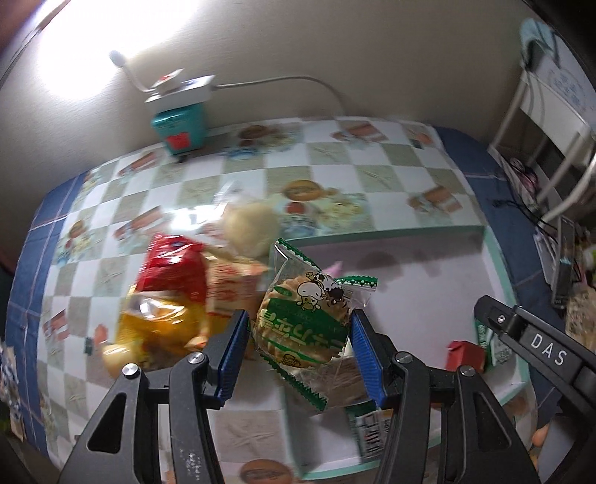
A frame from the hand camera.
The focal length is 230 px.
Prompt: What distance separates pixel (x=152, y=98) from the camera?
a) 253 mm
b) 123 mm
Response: a

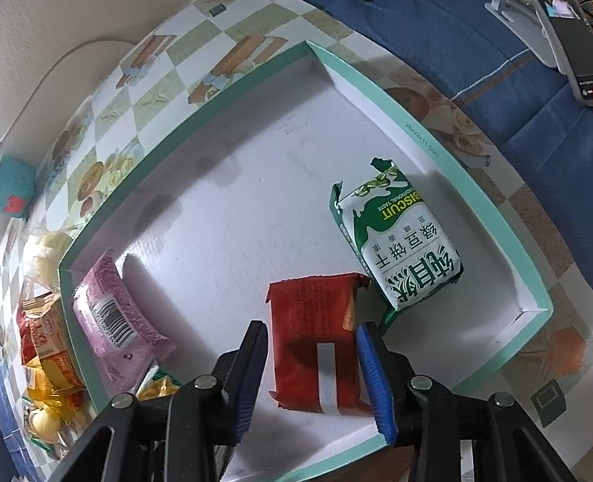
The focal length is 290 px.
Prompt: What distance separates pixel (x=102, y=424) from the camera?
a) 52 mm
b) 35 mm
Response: a

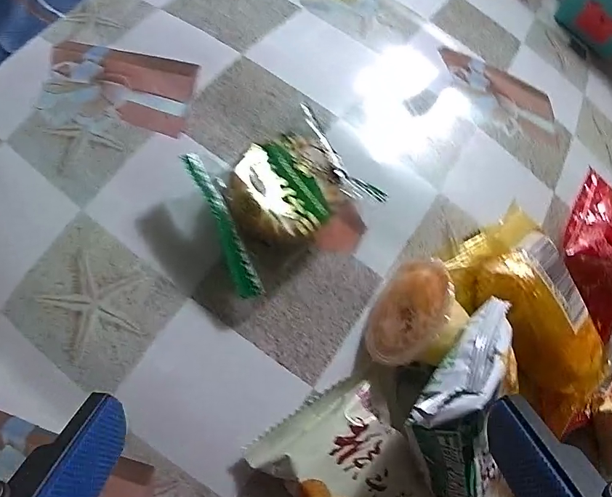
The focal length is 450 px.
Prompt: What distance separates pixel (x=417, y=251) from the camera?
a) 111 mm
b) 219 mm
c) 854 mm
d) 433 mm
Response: b

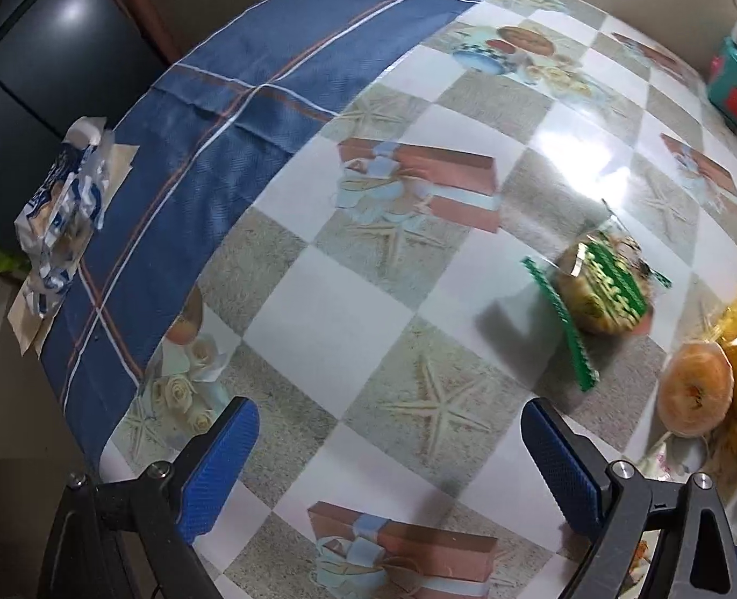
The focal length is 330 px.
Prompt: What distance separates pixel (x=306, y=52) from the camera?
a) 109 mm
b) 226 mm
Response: b

